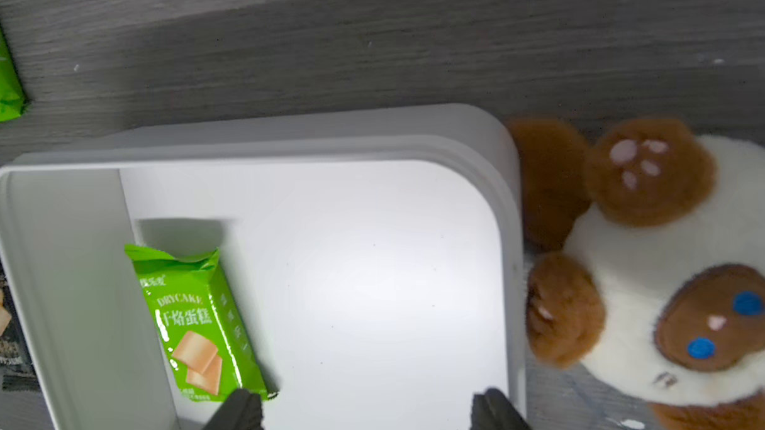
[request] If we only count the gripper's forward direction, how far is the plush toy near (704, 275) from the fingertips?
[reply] Approximately 1.9 centimeters.
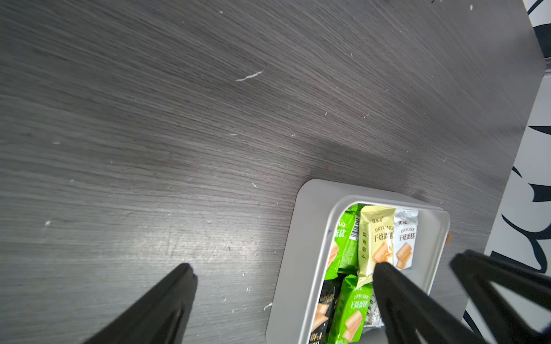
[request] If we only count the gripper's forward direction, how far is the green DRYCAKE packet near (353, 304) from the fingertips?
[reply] Approximately 6.4 centimeters.
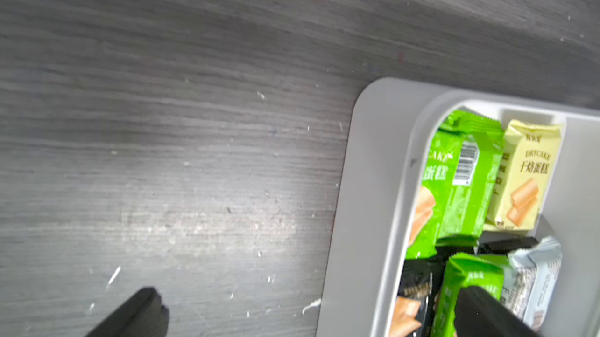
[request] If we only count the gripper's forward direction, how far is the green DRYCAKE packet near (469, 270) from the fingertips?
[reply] Approximately 7.2 centimeters.
